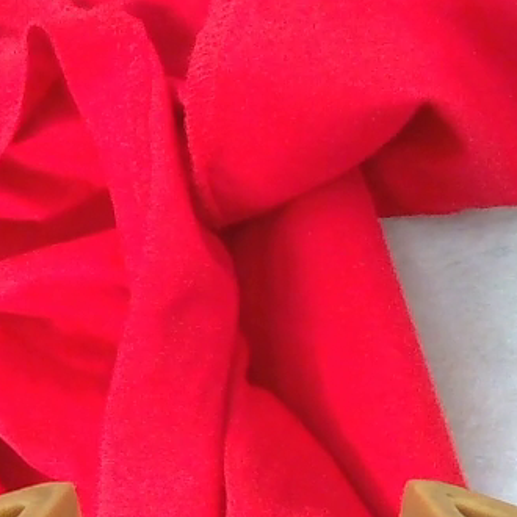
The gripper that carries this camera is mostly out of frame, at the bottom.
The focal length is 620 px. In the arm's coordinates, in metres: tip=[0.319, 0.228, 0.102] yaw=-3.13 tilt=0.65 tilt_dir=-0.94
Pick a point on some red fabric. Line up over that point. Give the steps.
Red fabric: at (80, 160)
Spot straight below the gripper: (341, 441)
Gap right in the picture ~ -0.071 m
Gap up in the picture ~ 0.073 m
Picture right, in the arm's axes = (cos(yaw), sin(yaw)) = (cos(-3.13), sin(-3.13)) = (-1.000, -0.012)
Picture up, in the arm's axes = (-sin(yaw), cos(yaw)) = (0.012, -1.000)
Move = gap right * picture right + gap up * picture up = -0.071 * (-1.000, -0.012) + 0.073 * (0.012, -1.000) = (0.072, -0.072) m
Target = tip + move = (0.319, 0.228) + (0.072, -0.072) = (0.391, 0.156) m
Length of the move = sqrt(0.072**2 + (-0.072)**2) = 0.102 m
Lined up before the move (within 0.02 m)? 0.102 >= 0.02, so no
